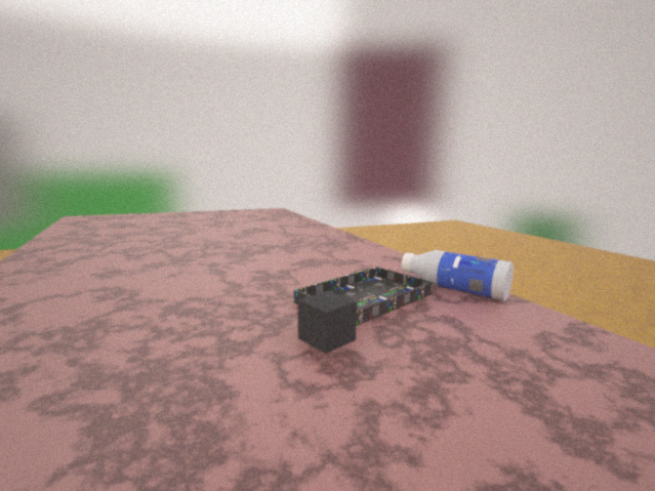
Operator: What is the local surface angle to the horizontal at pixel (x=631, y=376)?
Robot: 0°
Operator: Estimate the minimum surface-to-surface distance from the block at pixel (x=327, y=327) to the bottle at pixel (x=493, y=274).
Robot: 19.6 cm
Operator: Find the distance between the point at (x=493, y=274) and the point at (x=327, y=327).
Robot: 26.0 cm
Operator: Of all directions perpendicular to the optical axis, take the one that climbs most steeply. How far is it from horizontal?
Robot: 77°
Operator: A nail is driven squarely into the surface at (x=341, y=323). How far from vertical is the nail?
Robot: 90°
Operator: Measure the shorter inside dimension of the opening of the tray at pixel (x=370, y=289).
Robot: 9.6 cm
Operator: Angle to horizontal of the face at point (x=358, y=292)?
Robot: 0°
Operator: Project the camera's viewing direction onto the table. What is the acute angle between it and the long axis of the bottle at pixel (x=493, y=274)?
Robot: 53°
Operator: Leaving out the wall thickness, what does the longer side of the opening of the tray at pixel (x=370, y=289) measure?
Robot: 16.2 cm
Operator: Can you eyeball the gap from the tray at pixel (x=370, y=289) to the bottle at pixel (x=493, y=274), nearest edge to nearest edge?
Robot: 1.4 cm
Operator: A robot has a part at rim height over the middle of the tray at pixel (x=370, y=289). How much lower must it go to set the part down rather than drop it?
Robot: 1.6 cm
